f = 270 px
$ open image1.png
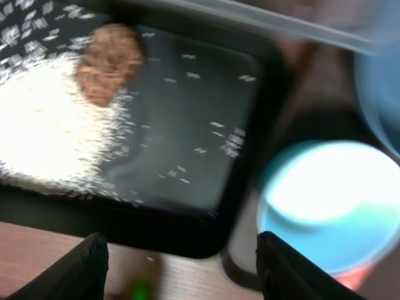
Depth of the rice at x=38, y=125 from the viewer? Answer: 22.6 cm
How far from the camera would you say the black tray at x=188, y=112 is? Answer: 23.5 cm
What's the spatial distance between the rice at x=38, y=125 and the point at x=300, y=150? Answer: 22.3 cm
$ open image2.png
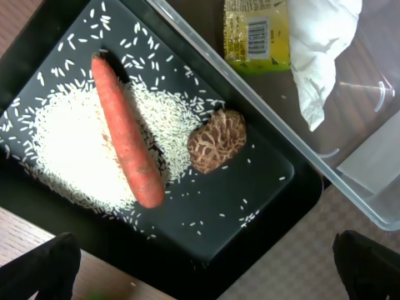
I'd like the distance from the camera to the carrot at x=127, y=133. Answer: 22.2 cm
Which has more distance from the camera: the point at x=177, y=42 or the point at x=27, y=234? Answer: the point at x=27, y=234
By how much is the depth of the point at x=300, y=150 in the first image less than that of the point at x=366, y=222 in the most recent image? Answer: 10.8 cm
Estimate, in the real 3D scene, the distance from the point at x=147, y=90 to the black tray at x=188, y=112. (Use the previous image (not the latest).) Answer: 4.0 cm
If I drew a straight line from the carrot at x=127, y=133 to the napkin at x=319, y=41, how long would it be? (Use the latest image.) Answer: 17.6 cm
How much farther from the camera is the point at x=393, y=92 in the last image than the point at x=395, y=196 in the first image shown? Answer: 4.2 cm
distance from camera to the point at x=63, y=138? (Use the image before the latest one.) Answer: 23.2 cm
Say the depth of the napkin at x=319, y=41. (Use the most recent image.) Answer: 22.3 cm
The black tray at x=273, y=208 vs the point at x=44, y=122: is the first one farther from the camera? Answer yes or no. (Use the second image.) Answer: yes
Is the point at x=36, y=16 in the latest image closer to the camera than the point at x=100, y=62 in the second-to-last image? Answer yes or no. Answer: yes
